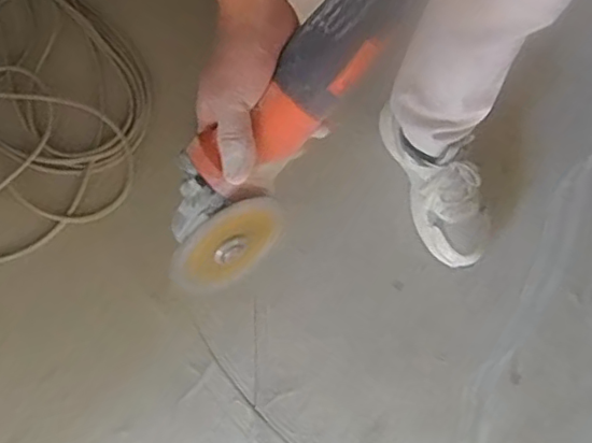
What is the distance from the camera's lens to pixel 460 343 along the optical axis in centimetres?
101.3

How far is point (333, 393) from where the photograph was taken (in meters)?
0.99

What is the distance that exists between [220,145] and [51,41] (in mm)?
774

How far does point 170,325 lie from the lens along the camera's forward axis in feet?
3.24

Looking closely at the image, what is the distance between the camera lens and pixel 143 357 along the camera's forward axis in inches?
38.28

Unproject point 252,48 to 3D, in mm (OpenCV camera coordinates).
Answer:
(-32, -127, 456)

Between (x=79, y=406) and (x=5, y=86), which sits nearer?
(x=79, y=406)

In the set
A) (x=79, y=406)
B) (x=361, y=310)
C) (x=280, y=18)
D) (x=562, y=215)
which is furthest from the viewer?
(x=361, y=310)

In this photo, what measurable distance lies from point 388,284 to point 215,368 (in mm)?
301

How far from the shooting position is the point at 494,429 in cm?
98.9

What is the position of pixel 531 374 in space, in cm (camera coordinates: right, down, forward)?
(34.3, 22.1, 102.6)

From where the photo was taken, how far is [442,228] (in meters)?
1.03

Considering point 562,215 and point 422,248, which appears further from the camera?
point 422,248

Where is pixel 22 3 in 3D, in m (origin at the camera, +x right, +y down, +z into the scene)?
(-0.509, -0.404, 1.107)

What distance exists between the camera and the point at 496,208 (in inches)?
42.72

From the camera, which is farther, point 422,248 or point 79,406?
point 422,248

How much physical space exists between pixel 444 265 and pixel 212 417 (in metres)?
0.43

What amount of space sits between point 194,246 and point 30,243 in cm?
61.7

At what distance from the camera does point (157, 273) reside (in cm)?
100.9

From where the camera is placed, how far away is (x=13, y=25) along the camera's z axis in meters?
1.09

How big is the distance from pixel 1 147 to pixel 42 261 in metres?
0.21

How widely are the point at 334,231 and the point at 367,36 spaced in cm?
61.2

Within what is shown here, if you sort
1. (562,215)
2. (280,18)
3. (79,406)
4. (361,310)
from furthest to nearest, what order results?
(361,310)
(79,406)
(562,215)
(280,18)
